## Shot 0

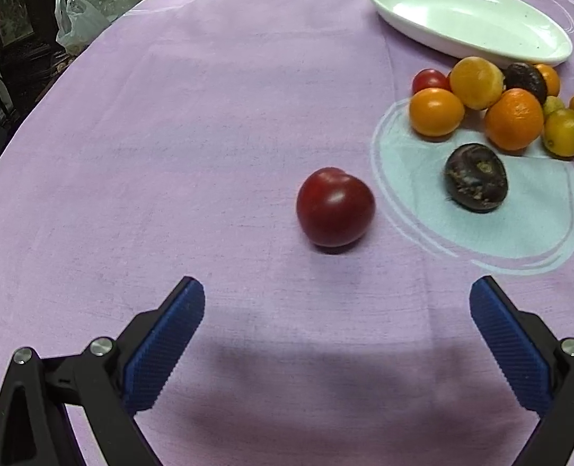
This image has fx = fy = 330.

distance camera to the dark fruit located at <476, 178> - 15.8 cm
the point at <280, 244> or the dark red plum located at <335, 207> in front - the dark red plum located at <335, 207>
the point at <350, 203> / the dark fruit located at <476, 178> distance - 7.9 cm
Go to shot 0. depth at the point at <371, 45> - 26.7 cm
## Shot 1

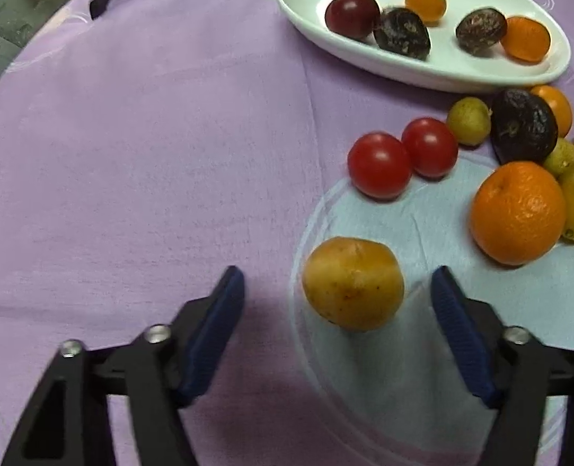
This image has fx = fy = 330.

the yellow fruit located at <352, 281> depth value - 10.3 cm
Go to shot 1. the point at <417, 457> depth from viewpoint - 9.8 cm
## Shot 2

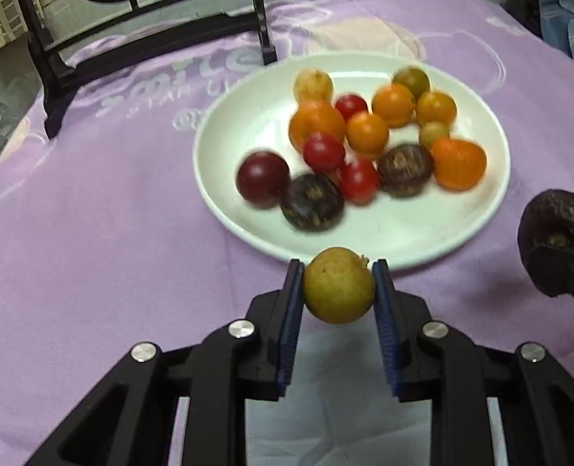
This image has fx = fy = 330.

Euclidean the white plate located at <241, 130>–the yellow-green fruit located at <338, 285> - 21.4 cm
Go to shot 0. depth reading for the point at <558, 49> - 22.6 cm
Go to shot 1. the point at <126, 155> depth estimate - 18.2 cm
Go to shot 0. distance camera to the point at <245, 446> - 12.3 cm
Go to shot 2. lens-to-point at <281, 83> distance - 30.3 cm
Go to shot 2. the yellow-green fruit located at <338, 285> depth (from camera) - 10.7 cm
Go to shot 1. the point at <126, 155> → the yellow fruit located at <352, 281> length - 15.7 cm
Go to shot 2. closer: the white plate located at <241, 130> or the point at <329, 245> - the point at <329, 245>
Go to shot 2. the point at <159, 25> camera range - 47.0 cm
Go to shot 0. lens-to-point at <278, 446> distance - 12.2 cm
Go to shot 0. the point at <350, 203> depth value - 14.6 cm
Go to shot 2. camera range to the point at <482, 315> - 17.4 cm
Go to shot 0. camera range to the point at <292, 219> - 18.0 cm
